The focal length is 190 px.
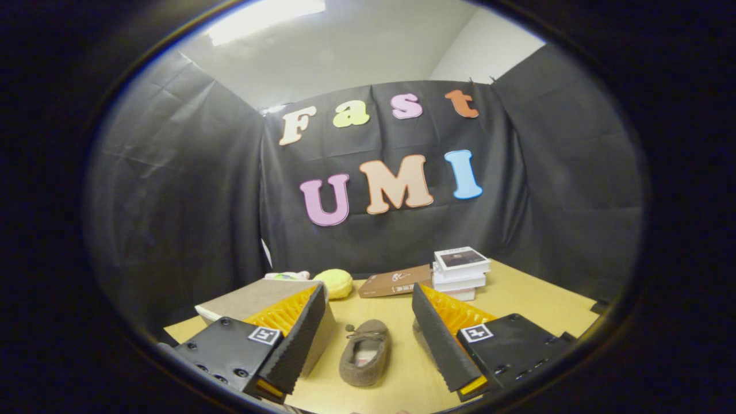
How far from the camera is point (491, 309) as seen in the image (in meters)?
0.393

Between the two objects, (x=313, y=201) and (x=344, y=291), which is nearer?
(x=344, y=291)

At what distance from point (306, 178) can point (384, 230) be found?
1.951 feet

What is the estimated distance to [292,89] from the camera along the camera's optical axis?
3.394 feet

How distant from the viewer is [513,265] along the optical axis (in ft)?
2.954

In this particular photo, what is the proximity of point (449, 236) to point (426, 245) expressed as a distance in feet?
0.474

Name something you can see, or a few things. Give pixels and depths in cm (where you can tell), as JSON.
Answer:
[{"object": "flat brown book", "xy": [395, 283], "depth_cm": 63.0}, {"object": "beige storage box", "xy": [253, 297]}, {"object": "brown slipper-style shoe", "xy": [364, 353]}, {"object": "yellow plush toy", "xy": [334, 283], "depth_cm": 62.8}, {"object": "small pink-and-green toy", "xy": [287, 276]}, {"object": "wooden table", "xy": [535, 305]}]

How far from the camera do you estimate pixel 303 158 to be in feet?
3.598

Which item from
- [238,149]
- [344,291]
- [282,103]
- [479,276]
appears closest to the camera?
[479,276]

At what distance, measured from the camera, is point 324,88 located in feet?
3.581

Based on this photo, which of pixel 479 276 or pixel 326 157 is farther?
pixel 326 157

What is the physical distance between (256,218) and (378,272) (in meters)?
0.843

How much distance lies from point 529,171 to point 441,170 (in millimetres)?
618

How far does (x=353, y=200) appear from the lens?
3.456ft

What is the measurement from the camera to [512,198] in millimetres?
901

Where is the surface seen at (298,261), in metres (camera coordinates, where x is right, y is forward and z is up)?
(-0.462, 1.064, -0.331)

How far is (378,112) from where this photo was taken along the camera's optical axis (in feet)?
3.440

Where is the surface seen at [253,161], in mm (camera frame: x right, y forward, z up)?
(-825, 1060, 415)
